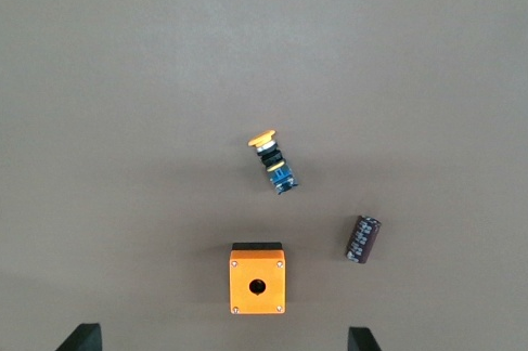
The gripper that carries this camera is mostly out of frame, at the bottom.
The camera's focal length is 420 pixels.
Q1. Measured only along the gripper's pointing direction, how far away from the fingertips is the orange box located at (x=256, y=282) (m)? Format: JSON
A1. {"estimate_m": 0.383}

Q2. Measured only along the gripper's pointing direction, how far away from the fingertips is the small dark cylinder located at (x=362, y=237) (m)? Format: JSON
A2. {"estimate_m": 0.404}

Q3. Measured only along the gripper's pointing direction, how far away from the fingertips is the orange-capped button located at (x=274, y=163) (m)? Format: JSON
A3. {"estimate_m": 0.386}

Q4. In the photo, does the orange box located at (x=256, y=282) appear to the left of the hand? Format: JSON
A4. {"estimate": false}

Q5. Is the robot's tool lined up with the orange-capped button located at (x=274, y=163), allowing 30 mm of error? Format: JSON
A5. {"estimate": false}

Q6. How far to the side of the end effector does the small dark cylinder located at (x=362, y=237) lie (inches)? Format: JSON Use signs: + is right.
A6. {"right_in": 6.3}

